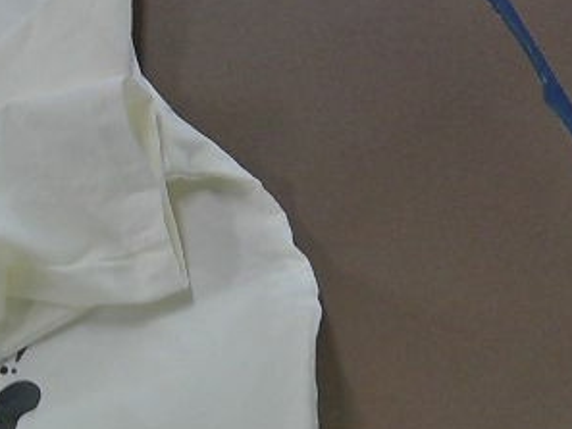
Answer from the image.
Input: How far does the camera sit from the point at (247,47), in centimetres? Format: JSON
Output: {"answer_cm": 45.6}
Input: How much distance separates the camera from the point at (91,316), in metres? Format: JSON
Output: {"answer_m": 0.445}
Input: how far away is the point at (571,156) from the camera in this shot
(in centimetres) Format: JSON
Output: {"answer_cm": 42.2}
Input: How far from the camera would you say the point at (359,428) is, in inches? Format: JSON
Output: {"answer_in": 16.6}
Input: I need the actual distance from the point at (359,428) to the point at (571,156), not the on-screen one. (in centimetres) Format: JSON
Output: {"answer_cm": 16.0}
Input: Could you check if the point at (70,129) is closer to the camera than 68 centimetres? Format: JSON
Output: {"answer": true}
